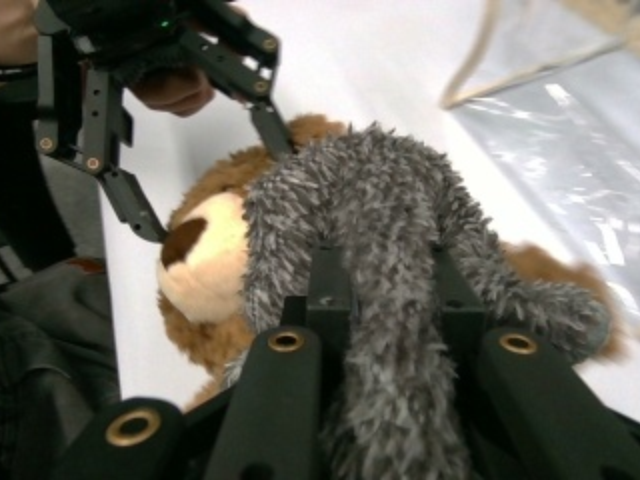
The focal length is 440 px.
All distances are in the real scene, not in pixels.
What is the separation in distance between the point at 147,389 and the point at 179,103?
0.17 metres

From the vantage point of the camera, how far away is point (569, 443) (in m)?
0.05

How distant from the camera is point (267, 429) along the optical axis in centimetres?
5.3

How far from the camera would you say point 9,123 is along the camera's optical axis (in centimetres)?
41.0

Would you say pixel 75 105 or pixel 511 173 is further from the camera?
pixel 511 173

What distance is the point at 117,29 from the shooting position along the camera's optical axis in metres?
0.21

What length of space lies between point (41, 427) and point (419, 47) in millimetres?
467

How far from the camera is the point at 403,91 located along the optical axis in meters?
0.41

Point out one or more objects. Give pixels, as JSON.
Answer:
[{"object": "grey cloth", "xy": [381, 249]}]

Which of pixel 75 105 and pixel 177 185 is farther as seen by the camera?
pixel 177 185

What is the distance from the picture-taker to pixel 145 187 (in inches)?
14.32

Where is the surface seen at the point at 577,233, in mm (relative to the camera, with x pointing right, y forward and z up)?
(181, 298, 5)

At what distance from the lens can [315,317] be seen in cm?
7.4

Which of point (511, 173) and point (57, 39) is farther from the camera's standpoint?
point (511, 173)

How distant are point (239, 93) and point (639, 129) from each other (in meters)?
0.33

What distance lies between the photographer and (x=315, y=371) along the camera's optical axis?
0.06m

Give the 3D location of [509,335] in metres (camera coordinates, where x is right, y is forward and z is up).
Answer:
(0.031, 0.071, -0.016)

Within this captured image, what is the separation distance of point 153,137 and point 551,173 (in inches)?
13.43
